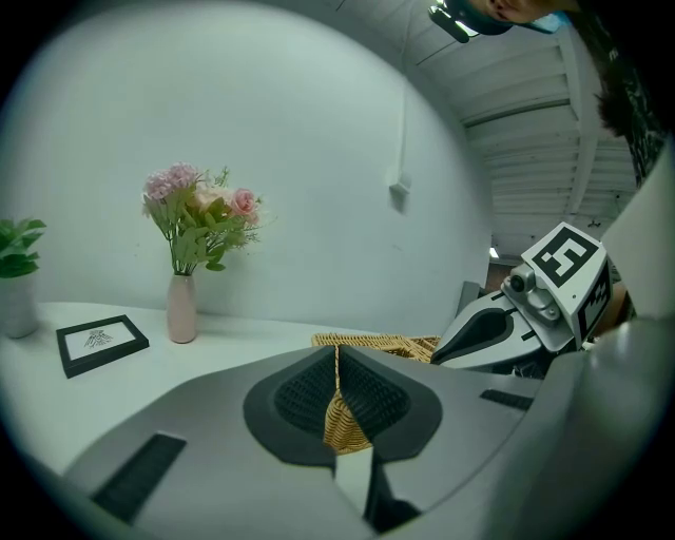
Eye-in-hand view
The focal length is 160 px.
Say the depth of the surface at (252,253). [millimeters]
roughly 397 millimeters
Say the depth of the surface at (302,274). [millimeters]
roughly 473 millimeters
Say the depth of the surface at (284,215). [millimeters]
roughly 426 millimeters
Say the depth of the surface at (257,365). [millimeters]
roughly 77 millimeters
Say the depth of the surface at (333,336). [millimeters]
roughly 241 millimeters
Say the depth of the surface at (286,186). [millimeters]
roughly 416 millimeters
